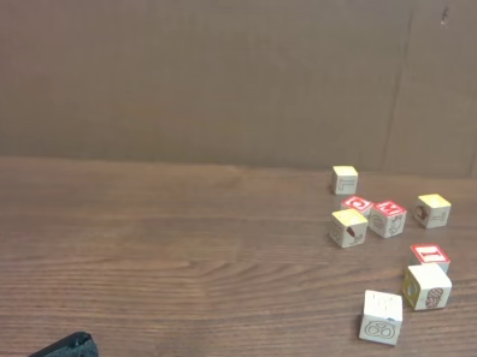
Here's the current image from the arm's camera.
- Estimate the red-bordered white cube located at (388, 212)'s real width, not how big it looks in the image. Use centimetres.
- 3.9 cm
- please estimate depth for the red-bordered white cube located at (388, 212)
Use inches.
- 17.6 in
